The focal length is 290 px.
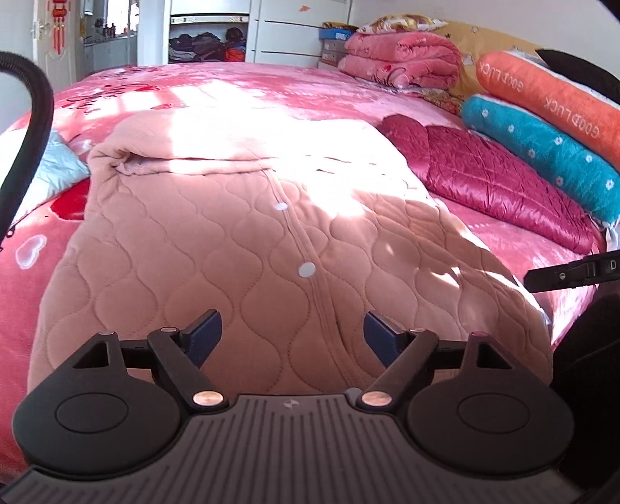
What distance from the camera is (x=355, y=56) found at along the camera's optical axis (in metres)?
1.39

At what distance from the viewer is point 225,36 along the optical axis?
6.709ft

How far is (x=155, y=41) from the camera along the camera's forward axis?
1.80 metres

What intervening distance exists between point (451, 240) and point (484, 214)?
0.623 feet

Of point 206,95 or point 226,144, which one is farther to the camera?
point 206,95

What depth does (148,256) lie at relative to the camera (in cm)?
20.8

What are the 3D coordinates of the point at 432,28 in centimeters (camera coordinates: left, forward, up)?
(-72.3, 105.6, 113.3)

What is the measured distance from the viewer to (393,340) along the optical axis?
102 mm

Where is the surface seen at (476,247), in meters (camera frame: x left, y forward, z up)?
(-0.199, 0.269, -0.002)

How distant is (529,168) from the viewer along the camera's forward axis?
1.516 ft

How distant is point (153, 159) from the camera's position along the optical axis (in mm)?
294

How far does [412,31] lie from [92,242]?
153.1 centimetres

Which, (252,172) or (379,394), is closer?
(379,394)

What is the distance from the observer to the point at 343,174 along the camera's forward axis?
0.35 meters

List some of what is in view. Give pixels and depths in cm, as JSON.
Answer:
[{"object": "pale blue cloth", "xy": [58, 167], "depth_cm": 26.3}, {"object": "large pink quilted garment", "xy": [217, 248], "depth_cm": 22.9}, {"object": "pink bed", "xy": [271, 85], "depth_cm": 78.4}, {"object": "dark red quilted jacket", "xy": [484, 182], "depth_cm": 37.9}]

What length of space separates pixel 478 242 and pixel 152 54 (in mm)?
2753

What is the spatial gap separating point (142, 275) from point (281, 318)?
0.11 metres

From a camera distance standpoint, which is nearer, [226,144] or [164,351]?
[164,351]
